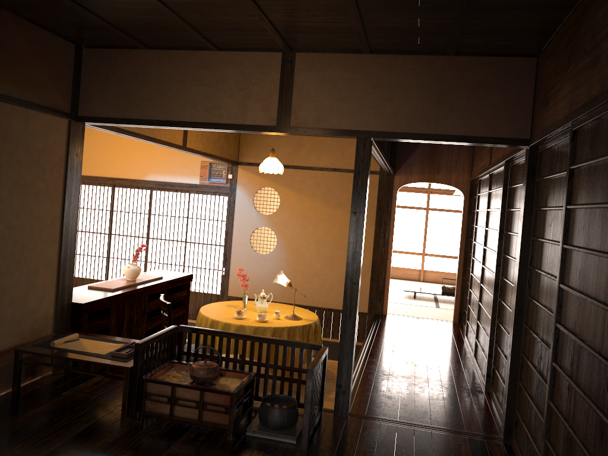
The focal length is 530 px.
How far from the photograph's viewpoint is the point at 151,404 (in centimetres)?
339

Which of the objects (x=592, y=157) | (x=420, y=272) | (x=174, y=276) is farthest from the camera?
(x=420, y=272)

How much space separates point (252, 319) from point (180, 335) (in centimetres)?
157

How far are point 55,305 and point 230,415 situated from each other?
72.7 inches

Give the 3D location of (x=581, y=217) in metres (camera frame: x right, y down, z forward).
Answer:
(1.25, 0.02, 2.37)

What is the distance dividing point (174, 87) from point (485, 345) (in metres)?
3.54

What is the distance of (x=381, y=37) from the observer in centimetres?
340

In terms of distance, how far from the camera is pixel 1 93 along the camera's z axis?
11.3ft

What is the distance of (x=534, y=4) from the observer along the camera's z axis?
2.68 m

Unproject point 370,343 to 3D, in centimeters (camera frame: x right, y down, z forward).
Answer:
(75, 146, 589)

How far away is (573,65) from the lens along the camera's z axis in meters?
2.64

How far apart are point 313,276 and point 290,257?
0.46 meters

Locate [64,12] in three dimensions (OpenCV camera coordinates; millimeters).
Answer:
(-1550, -1298, 3406)

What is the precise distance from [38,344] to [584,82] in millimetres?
3782

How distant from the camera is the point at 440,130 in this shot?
3633 mm

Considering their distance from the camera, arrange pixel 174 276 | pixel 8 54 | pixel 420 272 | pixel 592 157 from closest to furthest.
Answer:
pixel 592 157
pixel 8 54
pixel 174 276
pixel 420 272

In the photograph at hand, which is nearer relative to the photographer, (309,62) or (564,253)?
(564,253)

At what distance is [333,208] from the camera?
771 cm

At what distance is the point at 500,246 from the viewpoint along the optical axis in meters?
4.53

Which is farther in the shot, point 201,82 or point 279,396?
point 201,82

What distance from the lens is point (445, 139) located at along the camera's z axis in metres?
3.62

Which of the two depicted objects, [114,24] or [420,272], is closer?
[114,24]

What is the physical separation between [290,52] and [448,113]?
1.22 meters
